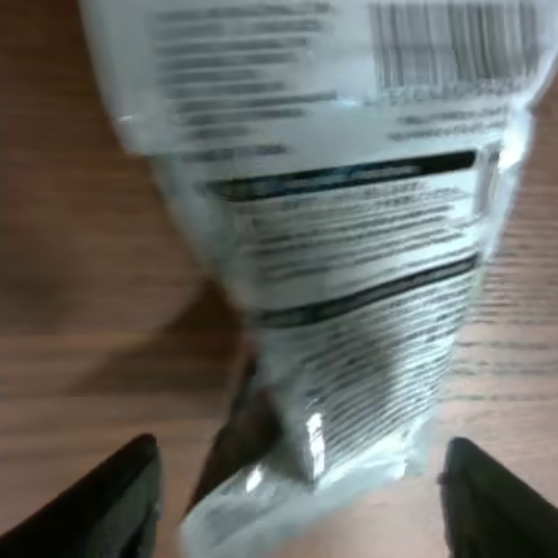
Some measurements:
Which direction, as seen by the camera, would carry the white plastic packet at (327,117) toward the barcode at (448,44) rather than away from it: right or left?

right

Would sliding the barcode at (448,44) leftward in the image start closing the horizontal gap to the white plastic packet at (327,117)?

yes

